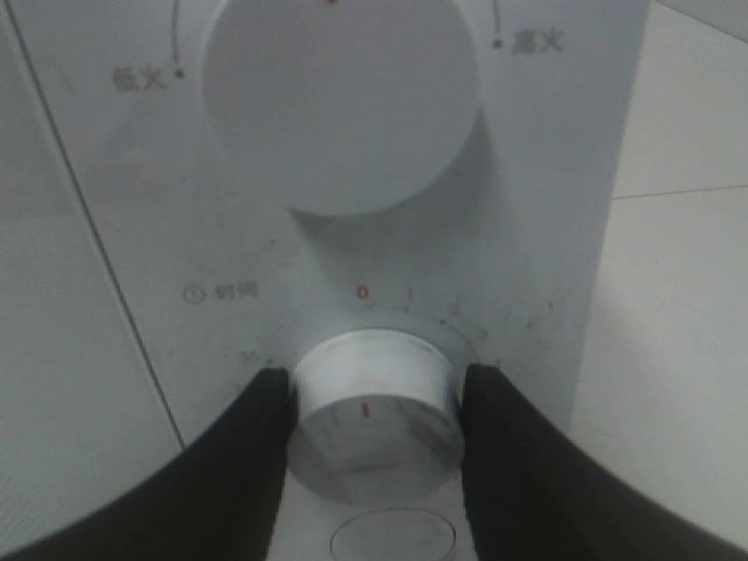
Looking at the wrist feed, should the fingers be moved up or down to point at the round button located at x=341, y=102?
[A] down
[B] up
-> [B]
